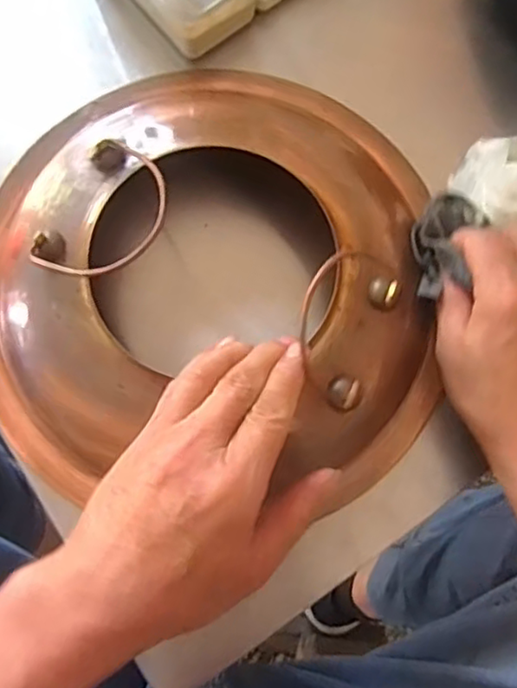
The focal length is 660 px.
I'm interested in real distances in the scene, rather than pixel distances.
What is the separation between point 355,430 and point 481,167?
18.7 cm

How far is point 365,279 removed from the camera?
1.202 feet

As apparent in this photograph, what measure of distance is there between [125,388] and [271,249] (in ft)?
0.53

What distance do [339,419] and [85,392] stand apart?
140 mm

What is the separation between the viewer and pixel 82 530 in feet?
1.00

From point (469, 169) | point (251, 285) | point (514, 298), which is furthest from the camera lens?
point (251, 285)

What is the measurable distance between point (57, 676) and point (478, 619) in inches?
11.57

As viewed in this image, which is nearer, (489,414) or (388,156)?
(489,414)

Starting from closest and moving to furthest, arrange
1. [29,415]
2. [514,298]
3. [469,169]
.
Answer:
[514,298], [29,415], [469,169]

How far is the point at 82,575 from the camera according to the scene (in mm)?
285

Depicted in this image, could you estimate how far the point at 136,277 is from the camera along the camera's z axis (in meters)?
0.44

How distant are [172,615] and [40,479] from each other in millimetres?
132

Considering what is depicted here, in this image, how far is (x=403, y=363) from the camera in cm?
38.5

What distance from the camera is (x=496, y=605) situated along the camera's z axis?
45.0cm

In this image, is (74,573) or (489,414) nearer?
(74,573)

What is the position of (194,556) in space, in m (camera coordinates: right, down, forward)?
(-0.027, 0.090, 0.281)

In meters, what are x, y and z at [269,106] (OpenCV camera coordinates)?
(0.007, -0.154, 0.421)

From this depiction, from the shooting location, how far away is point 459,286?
371 millimetres

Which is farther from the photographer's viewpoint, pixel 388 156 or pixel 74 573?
pixel 388 156

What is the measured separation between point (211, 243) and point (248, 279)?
3.6 centimetres

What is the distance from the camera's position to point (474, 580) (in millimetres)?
549

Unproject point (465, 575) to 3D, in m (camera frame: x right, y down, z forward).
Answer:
(0.174, 0.195, 0.558)

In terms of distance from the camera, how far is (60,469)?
0.38 m
